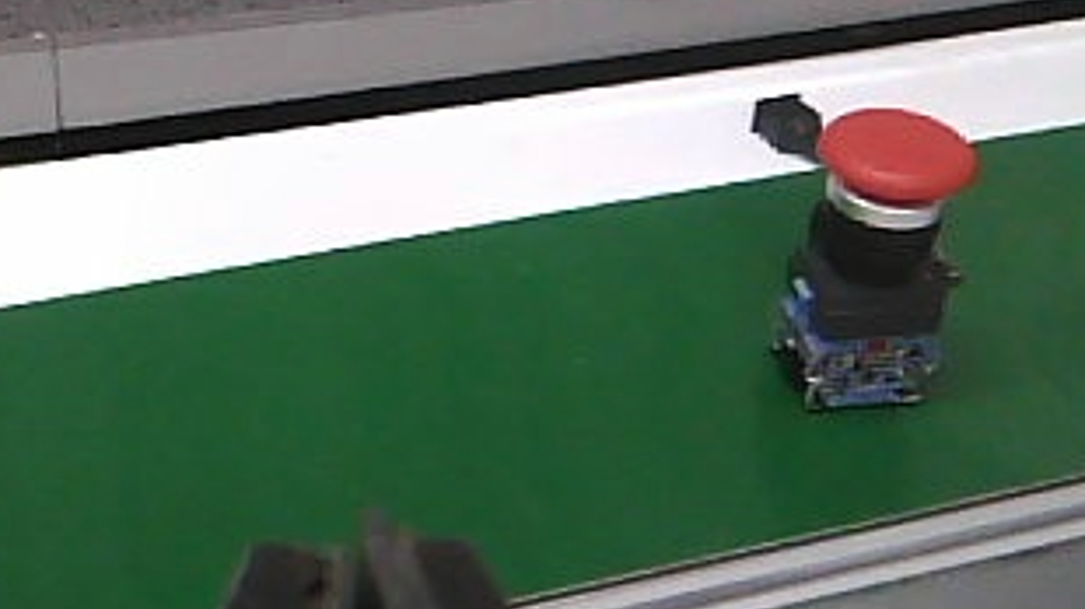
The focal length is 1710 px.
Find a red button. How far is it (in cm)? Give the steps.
Position in the image: (890, 155)
Edge pixels: (820, 157), (974, 157)
Size in the image = 974 - 820 = 154 px
True size ≈ 3.8 cm
Depth = focal length · true size / size in the image = 1710 · 3.8 / 154 = 42.2 cm
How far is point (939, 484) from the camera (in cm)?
43.7
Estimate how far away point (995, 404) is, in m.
0.46
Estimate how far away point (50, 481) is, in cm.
43.8
